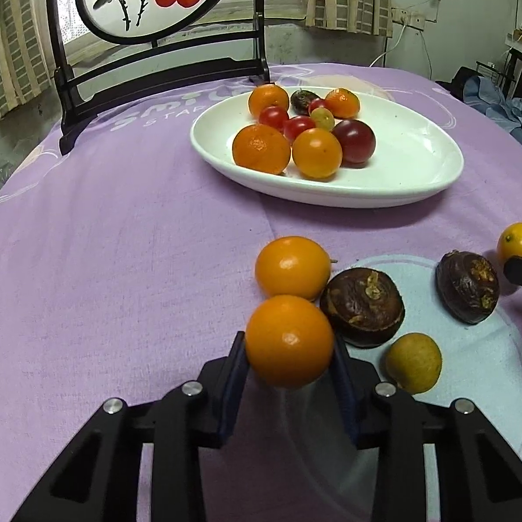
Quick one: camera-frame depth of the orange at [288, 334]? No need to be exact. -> About 0.09 meters.
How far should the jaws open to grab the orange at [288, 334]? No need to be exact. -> About 0.03 meters.
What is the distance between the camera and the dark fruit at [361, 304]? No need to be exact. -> About 0.12 meters.
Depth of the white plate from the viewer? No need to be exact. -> About 0.23 meters.
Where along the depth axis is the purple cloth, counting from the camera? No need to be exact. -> About 0.15 meters.
